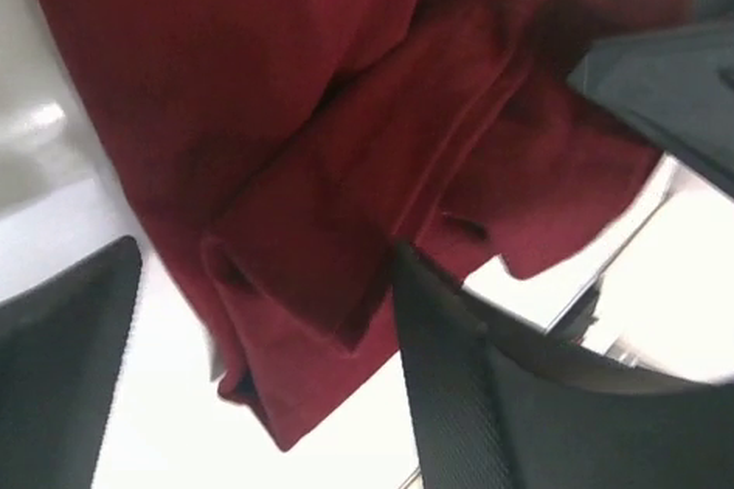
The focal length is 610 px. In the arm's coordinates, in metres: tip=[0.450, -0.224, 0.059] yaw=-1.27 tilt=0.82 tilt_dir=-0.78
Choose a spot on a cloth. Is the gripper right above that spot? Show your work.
Cloth: at (314, 64)
Where the gripper would land: (214, 214)
Gap right in the picture ≈ 0.033 m
Gap up in the picture ≈ 0.035 m
Picture right, in the arm's axes = (cos(yaw), sin(yaw)) = (cos(-1.27), sin(-1.27)) = (0.296, -0.955)
Picture up, in the arm's axes = (-sin(yaw), cos(yaw)) = (0.955, 0.296)
Move = gap right × picture right + gap up × picture up = 0.033 × (0.296, -0.955) + 0.035 × (0.955, 0.296) = (0.043, -0.021) m
Goal = tip + move = (0.450, -0.224) + (0.043, -0.021) = (0.493, -0.245) m
Distance to move = √(0.043² + (-0.021)²) = 0.048 m
Lined up (within 0.02 m)? 0.048 ≥ 0.02, so no
